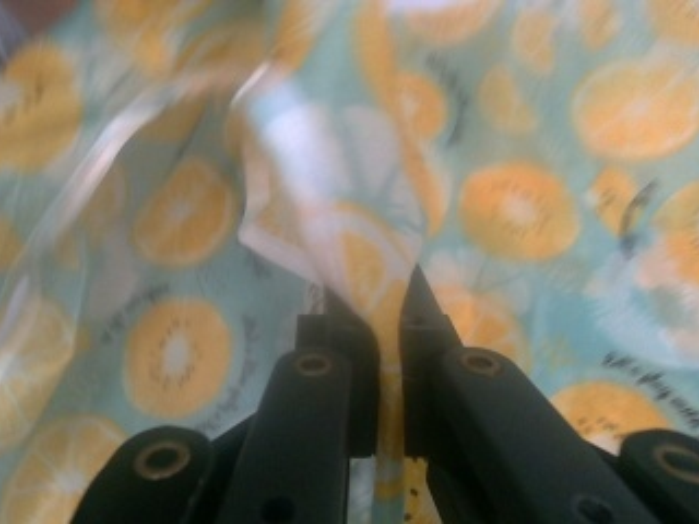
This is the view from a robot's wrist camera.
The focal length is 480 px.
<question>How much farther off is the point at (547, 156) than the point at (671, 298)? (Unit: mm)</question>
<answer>Around 29 mm.</answer>
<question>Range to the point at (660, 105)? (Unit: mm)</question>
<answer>Around 222 mm.</answer>
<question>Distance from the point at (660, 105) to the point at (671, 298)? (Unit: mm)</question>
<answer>Around 92 mm.</answer>
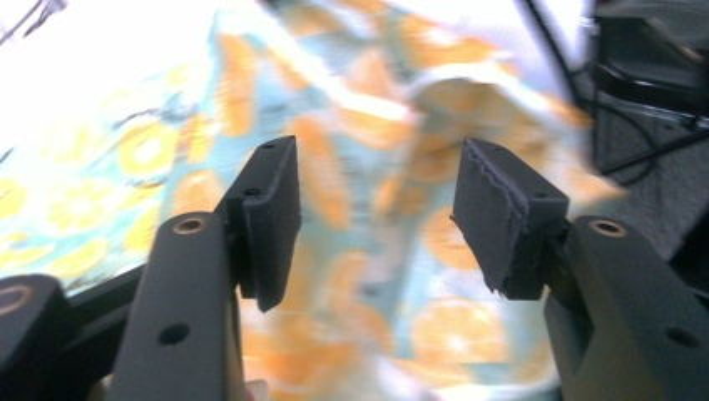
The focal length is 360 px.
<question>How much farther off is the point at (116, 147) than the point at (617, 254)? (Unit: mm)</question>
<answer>Around 222 mm.</answer>
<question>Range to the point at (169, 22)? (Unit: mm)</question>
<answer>Around 352 mm.</answer>
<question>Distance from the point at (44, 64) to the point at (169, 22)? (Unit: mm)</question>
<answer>Around 112 mm.</answer>
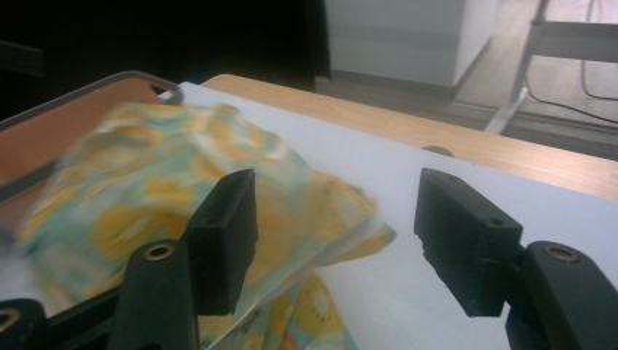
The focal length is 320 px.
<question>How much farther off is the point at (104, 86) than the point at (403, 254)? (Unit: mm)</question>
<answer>Around 242 mm.</answer>
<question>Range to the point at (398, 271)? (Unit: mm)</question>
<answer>Around 279 mm.</answer>
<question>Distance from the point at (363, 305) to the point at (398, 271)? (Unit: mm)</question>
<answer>Around 44 mm.</answer>
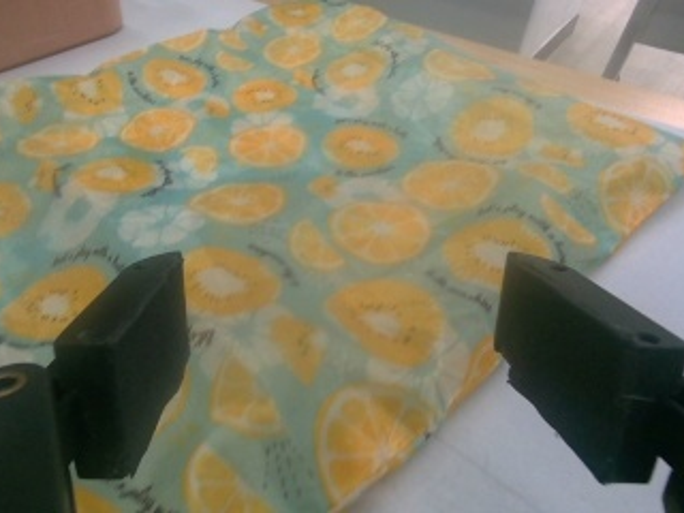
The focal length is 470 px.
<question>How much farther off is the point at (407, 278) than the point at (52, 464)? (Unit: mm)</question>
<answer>Around 155 mm.</answer>
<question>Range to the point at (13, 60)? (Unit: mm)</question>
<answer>Around 360 mm.</answer>
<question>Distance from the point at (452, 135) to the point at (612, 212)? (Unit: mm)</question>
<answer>Around 98 mm.</answer>
